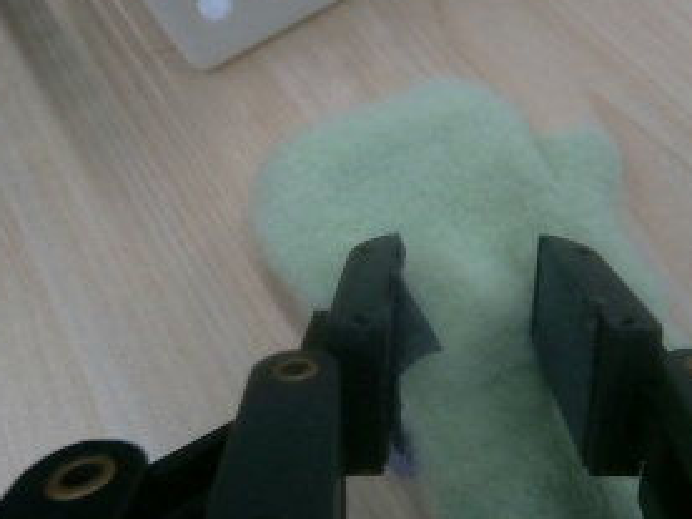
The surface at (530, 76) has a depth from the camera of 15.1 cm.
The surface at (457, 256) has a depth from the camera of 11.4 cm.
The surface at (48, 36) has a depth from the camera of 18.6 cm.
